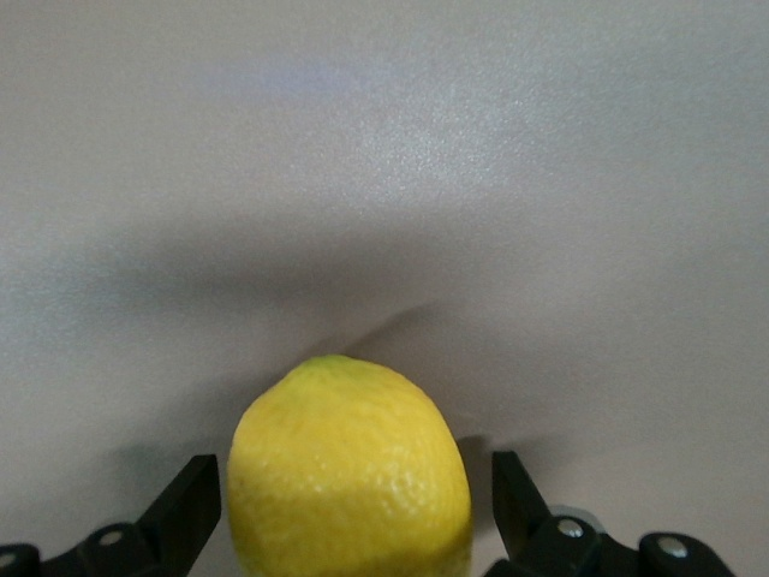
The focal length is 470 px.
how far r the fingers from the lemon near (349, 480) ~5.8 centimetres
